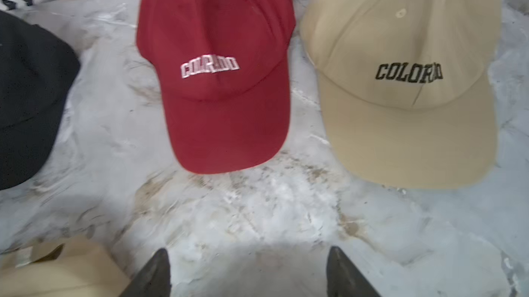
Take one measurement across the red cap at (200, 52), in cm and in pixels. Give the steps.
Actual span ≈ 18.3 cm
Edge pixels: (137, 44), (287, 64)
Span in the image = sqrt((287 - 137)^2 + (64 - 44)^2) = 151 px
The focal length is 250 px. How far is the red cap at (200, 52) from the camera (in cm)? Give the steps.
Depth = focal length * actual span / span in the image = 250 * 18.3 / 151 = 30.3 cm
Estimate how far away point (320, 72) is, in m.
0.298
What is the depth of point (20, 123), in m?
0.335
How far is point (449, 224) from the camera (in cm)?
23.8
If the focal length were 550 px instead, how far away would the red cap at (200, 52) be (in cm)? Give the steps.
Depth = focal length * actual span / span in the image = 550 * 18.3 / 151 = 66.7 cm
